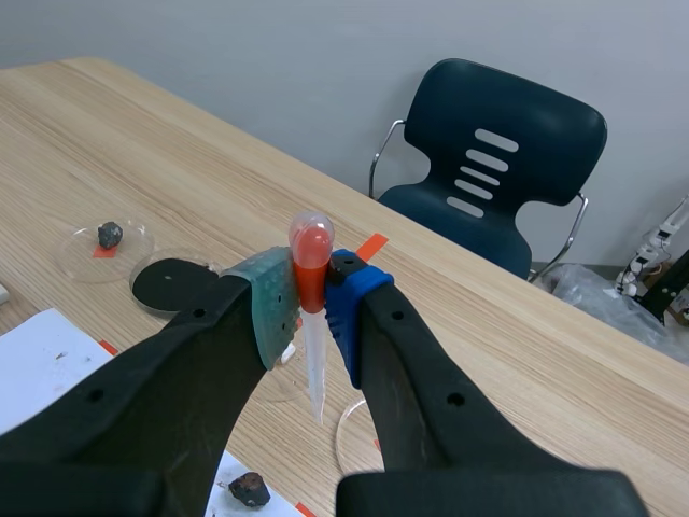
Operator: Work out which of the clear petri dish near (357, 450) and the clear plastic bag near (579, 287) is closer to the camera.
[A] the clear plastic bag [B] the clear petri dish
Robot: B
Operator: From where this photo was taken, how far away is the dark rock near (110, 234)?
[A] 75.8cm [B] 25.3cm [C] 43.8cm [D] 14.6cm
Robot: C
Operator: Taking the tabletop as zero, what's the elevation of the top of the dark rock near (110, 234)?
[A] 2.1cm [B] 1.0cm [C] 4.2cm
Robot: A
